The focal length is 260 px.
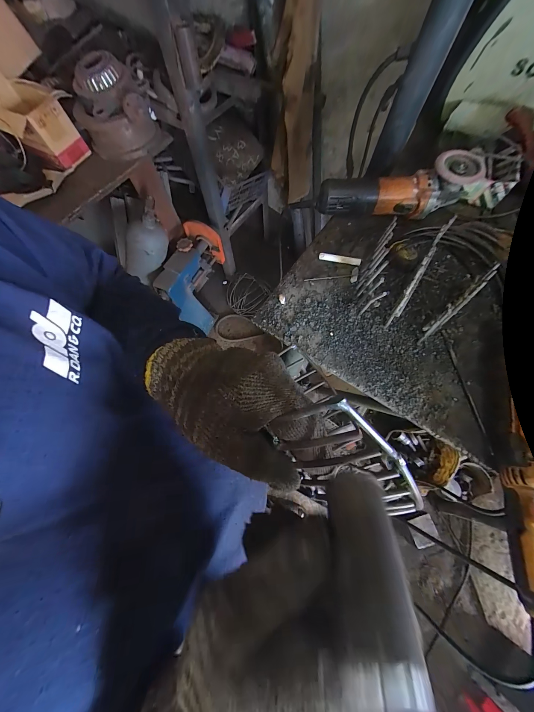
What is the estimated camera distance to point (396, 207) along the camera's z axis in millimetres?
502

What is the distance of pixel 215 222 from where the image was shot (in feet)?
3.888

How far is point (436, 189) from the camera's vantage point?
1.541ft

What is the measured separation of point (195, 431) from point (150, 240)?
1.020m

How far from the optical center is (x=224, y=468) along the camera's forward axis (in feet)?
0.864

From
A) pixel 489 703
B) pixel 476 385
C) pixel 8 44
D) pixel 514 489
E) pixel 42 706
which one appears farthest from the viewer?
pixel 489 703

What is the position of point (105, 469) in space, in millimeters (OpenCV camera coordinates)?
(-117, 83, 187)

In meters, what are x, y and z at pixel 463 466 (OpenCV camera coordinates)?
(0.785, 0.441, 1.029)

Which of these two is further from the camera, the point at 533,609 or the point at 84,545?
the point at 533,609

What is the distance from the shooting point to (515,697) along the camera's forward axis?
0.855 m

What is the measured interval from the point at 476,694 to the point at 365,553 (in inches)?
57.88

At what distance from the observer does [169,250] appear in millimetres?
1179

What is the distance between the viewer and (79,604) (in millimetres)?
138

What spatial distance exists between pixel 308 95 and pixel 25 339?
1.041 meters

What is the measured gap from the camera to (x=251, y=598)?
0.385 ft

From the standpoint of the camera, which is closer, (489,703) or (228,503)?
(228,503)

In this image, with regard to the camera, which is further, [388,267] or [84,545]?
[388,267]

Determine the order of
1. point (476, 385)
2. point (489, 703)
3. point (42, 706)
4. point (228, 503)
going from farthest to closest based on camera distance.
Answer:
point (489, 703) > point (476, 385) > point (228, 503) > point (42, 706)

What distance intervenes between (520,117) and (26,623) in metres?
0.946

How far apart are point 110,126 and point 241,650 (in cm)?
108.1

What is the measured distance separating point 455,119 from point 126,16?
3.366ft

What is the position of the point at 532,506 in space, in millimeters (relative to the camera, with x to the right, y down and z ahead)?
(318, 180, 308)

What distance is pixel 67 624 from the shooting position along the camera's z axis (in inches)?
5.09
